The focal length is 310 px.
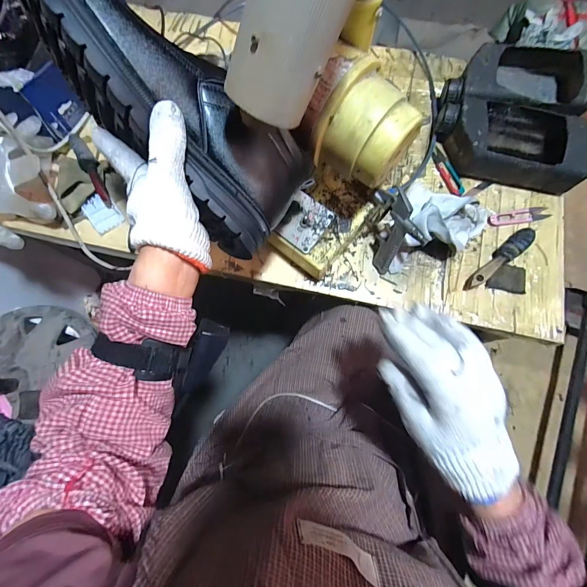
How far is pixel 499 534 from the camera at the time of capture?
0.26 m

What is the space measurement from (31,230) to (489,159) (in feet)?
2.40

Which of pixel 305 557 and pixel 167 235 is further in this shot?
pixel 167 235

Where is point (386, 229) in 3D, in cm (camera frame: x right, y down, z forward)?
(13.9, -9.5, 46.6)

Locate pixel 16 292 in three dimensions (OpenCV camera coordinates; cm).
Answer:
(-60.1, -0.2, 68.0)

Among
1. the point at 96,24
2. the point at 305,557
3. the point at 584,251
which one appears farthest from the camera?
the point at 584,251

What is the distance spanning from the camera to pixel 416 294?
0.48 meters

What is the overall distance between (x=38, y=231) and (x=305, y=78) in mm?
510

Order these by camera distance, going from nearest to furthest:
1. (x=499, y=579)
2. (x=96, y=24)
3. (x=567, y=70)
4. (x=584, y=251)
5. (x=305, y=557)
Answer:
(x=305, y=557) < (x=96, y=24) < (x=499, y=579) < (x=567, y=70) < (x=584, y=251)

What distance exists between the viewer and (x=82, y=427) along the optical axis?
0.791 feet

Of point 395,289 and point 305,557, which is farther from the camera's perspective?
point 395,289

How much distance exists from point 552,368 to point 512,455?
890 mm

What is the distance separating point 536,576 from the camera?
0.789ft

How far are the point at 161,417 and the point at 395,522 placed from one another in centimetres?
24.3

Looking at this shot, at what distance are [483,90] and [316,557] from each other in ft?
2.10

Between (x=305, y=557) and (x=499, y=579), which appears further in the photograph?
(x=499, y=579)

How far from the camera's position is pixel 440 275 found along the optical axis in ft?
1.60

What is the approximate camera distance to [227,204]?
0.29m

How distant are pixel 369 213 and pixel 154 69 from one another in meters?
0.30

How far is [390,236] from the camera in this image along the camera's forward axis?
45.0 cm

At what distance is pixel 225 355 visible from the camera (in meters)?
0.94

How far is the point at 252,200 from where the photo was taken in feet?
1.01

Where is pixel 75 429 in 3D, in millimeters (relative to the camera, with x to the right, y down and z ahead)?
(-167, 104, 240)
